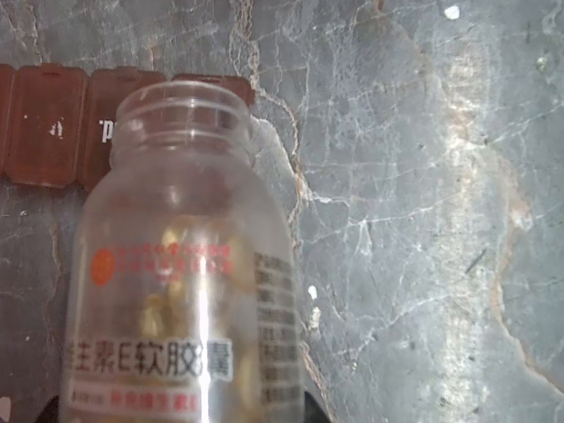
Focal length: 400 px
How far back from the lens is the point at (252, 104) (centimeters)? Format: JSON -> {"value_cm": 13.8}
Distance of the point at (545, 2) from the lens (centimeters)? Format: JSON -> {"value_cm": 15.6}
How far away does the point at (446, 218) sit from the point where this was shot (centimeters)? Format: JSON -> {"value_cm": 15.2}
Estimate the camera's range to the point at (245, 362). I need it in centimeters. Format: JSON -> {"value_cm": 7.0}
